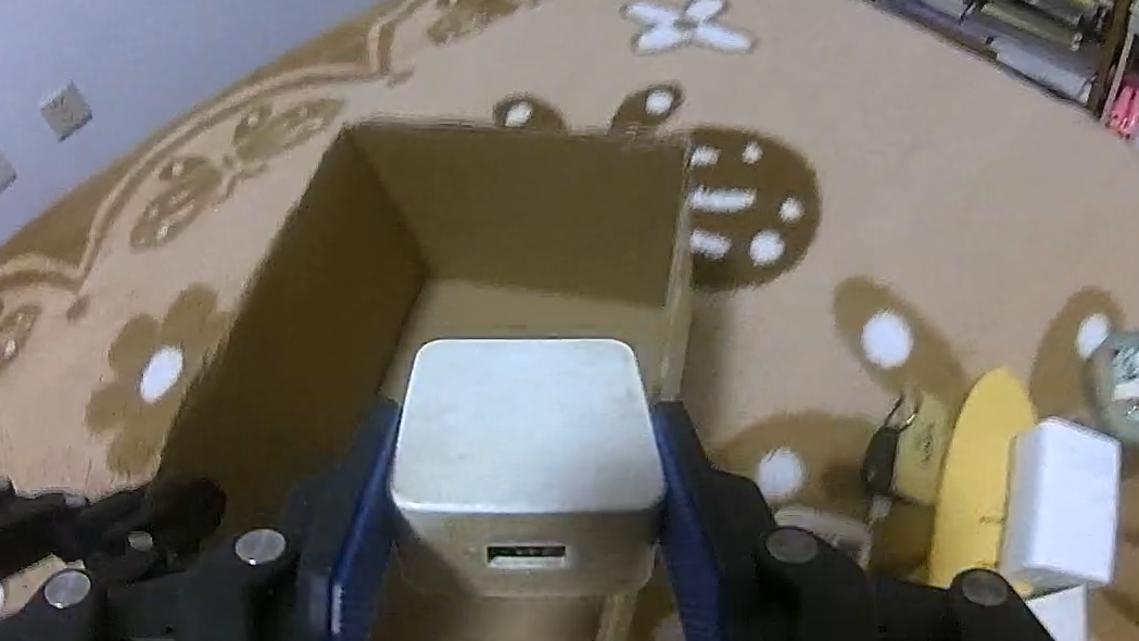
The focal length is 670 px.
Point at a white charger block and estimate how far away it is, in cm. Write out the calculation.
Position in the image: (529, 478)
Edges: (393, 467), (661, 467)
Size in pixels = 661 - 393 = 268 px
True size ≈ 4.2 cm
Depth = focal length * true size / size in pixels = 670 * 4.2 / 268 = 10.5 cm
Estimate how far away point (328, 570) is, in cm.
7.4
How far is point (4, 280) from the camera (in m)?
0.462
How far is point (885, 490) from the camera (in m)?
0.227
